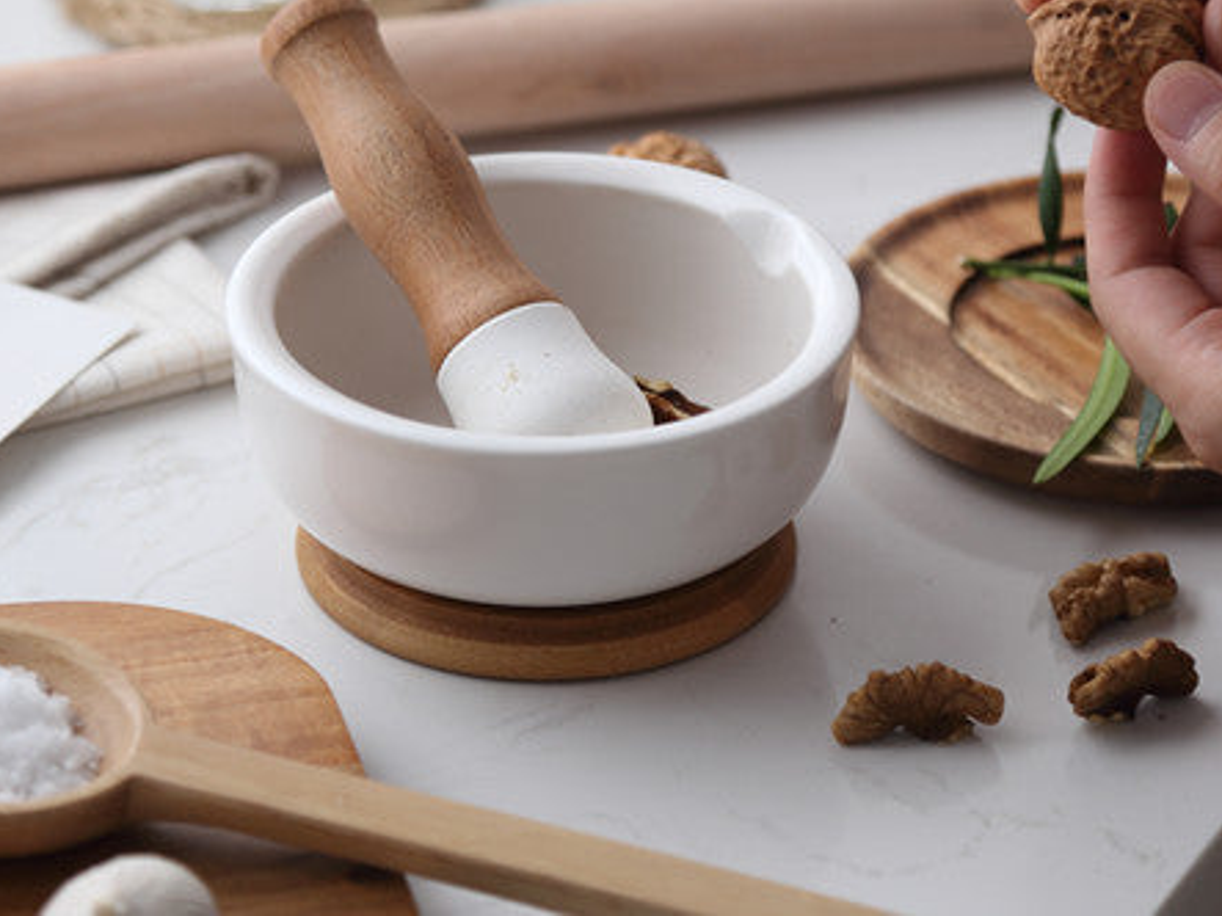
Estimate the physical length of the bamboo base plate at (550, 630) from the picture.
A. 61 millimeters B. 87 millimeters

B

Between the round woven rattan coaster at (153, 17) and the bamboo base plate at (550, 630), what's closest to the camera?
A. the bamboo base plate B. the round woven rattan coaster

A

